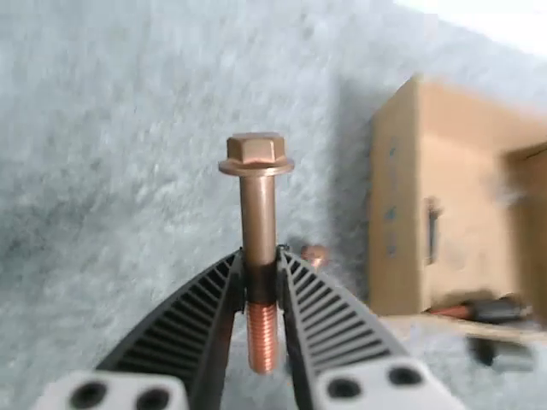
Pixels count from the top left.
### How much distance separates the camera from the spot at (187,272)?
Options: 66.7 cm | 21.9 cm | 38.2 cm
21.9 cm

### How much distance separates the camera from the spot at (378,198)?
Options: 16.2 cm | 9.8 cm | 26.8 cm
26.8 cm

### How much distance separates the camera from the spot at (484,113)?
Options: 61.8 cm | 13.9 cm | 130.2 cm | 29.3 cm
29.3 cm

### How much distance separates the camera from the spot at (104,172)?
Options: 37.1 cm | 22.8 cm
22.8 cm

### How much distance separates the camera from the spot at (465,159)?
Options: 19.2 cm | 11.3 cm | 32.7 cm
32.7 cm

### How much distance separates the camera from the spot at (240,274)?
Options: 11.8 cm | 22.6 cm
11.8 cm

